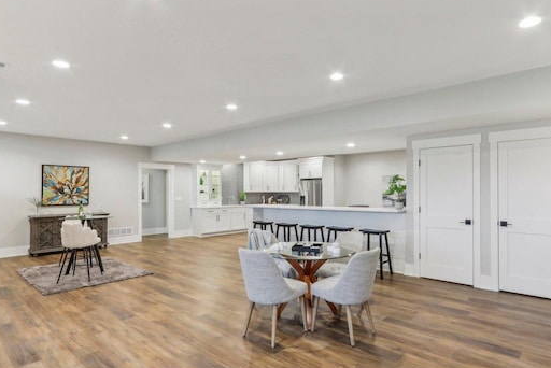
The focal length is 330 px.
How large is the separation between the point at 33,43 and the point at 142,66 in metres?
0.87

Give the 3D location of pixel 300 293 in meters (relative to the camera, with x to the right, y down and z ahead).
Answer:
(0.26, 1.08, 3.27)

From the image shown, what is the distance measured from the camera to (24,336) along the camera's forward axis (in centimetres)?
347

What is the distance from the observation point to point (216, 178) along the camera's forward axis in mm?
11284

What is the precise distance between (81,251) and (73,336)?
5007 millimetres

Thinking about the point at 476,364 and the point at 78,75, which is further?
the point at 78,75

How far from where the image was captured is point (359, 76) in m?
3.71

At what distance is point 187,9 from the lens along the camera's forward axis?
2.41 m

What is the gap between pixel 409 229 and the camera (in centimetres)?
534

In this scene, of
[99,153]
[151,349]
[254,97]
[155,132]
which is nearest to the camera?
[151,349]

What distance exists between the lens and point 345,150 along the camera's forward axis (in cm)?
715

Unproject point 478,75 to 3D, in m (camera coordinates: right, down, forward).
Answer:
(2.26, -1.20, 3.57)

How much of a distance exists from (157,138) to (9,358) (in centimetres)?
580

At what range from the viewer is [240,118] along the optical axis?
5.93 metres

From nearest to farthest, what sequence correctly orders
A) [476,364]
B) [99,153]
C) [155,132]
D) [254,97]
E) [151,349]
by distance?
[476,364]
[151,349]
[254,97]
[155,132]
[99,153]

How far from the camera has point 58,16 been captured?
2.59 m

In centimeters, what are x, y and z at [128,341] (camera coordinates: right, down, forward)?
(-138, 150, 328)

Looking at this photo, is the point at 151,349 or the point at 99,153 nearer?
the point at 151,349

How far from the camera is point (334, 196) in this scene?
926 centimetres

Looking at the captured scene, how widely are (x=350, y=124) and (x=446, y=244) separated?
2353mm

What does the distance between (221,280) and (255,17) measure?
404cm

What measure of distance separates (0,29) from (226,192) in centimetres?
902

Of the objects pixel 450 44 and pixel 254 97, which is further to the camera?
pixel 254 97
